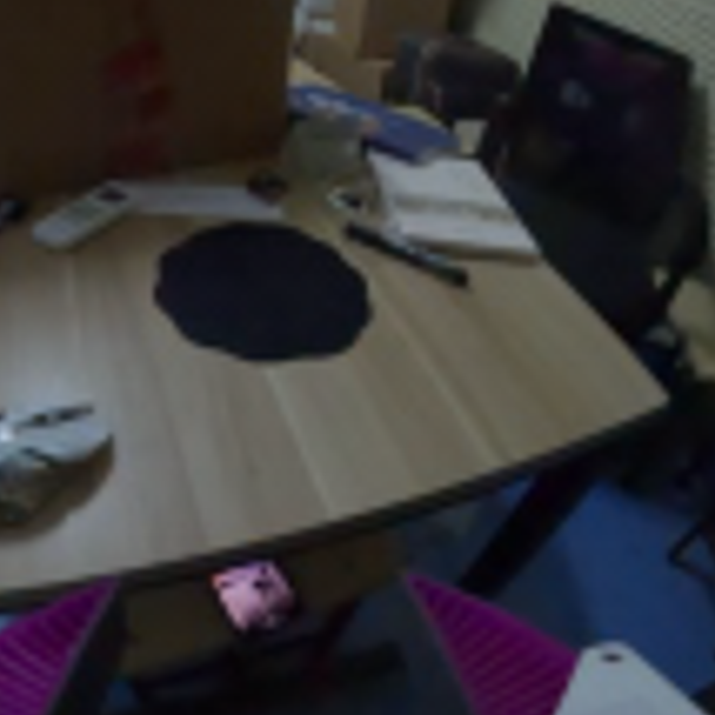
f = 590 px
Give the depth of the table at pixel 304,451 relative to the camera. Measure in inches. approx. 16.4 in
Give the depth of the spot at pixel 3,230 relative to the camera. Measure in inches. approx. 22.1 in
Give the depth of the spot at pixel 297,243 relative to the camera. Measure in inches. approx. 24.2 in
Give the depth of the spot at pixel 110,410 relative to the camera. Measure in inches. approx. 16.1 in
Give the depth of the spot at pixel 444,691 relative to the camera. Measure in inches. approx. 4.3 in
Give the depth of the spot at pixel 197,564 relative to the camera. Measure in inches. approx. 13.6 in
